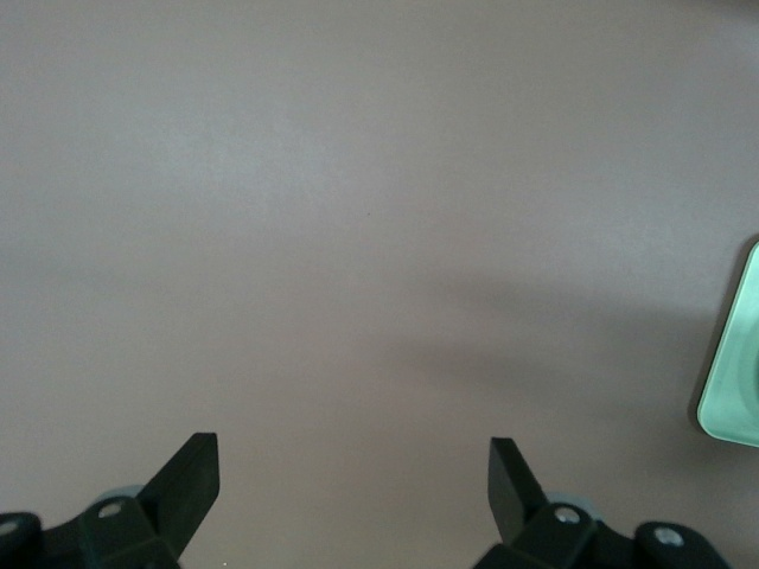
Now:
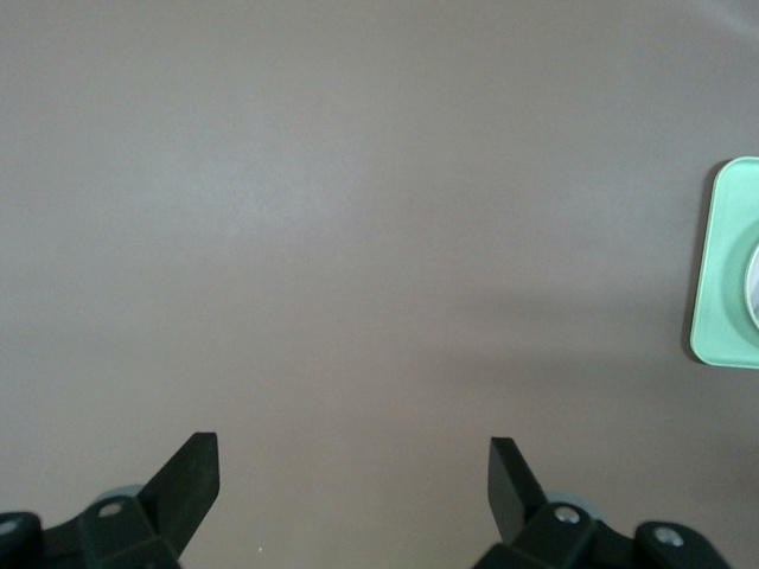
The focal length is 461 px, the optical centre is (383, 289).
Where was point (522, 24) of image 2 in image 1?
[581, 55]
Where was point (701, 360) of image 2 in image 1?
[702, 429]
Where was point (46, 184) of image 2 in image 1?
[38, 149]
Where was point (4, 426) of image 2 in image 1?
out of view
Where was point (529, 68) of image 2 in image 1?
[581, 104]
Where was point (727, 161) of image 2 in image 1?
out of view
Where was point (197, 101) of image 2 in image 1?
[218, 84]
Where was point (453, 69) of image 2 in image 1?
[501, 92]
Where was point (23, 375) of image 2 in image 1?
out of view
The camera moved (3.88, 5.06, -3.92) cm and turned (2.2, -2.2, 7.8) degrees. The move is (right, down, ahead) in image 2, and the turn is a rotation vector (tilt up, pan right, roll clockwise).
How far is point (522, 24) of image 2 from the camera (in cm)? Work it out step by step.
Match in image 1: (581, 55)
Lens distortion: small
Without the rotation = (581, 55) rotated by (-2.2, 2.2, -7.8) degrees = (566, 48)
Shift in x = 566 - 522 = 44 px
Pixels from centre = 566 - 383 = 183 px
Depth = (focal length * move right - pixels from centre * move ahead) / shift = (461 * 3.88 - 183 * (-3.92)) / 44 = (1788.68 - (-717.36)) / 44 = 2506.04 / 44 = 57.0 cm
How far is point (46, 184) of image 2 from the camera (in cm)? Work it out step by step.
Match in image 1: (38, 149)
Lens distortion: small
Without the rotation = (38, 149) rotated by (-2.2, 2.2, -7.8) degrees = (54, 217)
Shift in y = 217 - 184 = 33 px
Pixels from centre = 217 - 289 = -72 px
Depth = (focal length * move down - pixels from centre * move ahead) / shift = (461 * 5.06 - (-72) * (-3.92)) / 33 = (2332.66 - 282.24) / 33 = 2050.42 / 33 = 62.1 cm
